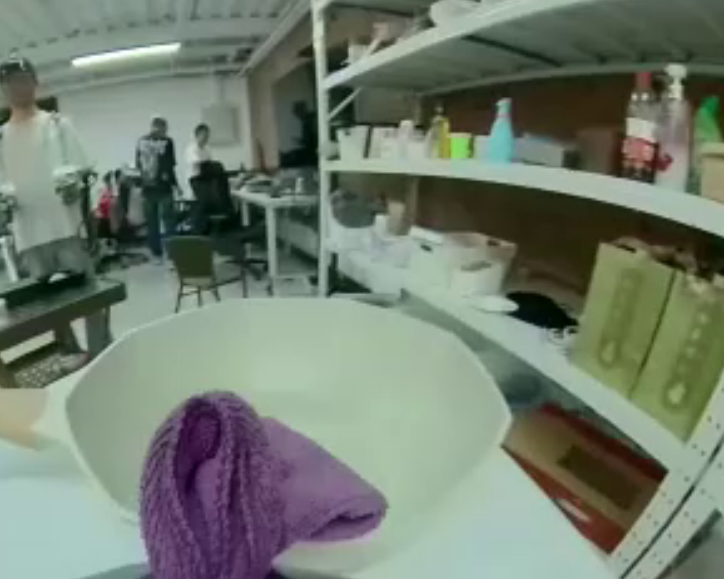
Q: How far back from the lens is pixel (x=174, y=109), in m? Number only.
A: 5.11
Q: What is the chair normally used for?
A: It is used for sitting on.
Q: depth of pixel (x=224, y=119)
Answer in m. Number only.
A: 5.59
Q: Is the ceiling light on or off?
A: It's on
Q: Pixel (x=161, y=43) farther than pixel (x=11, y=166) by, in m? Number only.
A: 2.87
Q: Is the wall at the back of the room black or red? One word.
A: White
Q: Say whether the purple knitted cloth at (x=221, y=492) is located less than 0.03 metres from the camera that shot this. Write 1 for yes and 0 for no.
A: 0
